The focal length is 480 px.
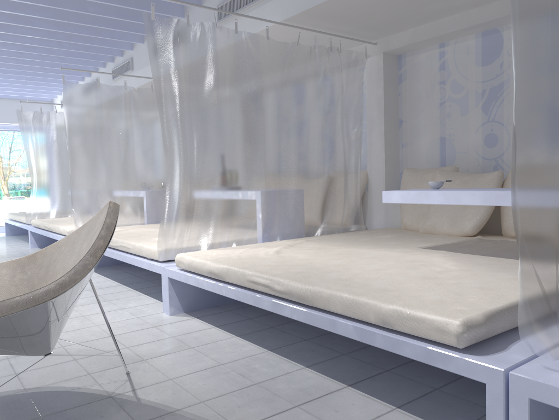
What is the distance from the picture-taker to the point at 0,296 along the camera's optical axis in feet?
6.87

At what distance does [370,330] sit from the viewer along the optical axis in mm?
1676

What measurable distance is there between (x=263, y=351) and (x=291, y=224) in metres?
1.46

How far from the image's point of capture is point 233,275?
7.88 feet

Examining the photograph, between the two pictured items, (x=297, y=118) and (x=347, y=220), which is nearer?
(x=297, y=118)

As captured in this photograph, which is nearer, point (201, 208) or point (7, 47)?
point (201, 208)

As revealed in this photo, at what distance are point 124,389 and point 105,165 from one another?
344 cm

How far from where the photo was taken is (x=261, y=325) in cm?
278

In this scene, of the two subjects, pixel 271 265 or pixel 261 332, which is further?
pixel 261 332

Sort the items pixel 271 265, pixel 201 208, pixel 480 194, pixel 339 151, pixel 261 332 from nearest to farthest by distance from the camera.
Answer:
pixel 480 194
pixel 271 265
pixel 261 332
pixel 201 208
pixel 339 151

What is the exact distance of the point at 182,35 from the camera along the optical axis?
10.1ft

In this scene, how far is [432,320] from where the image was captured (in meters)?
1.49

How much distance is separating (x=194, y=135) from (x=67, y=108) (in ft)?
7.33

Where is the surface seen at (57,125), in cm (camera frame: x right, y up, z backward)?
(-308, 117, -671)

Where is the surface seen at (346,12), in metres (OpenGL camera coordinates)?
(0.48, 1.40, -3.44)

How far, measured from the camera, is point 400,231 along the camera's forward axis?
373 cm

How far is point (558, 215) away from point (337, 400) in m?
1.00

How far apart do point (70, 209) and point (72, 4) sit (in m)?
3.25

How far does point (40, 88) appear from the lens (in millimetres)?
8167

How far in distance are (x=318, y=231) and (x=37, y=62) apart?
16.3 feet

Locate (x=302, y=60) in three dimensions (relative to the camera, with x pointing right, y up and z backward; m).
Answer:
(0.17, 1.13, -3.68)

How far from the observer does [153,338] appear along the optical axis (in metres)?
2.60

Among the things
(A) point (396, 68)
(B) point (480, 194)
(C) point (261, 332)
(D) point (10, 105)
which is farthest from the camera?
(D) point (10, 105)
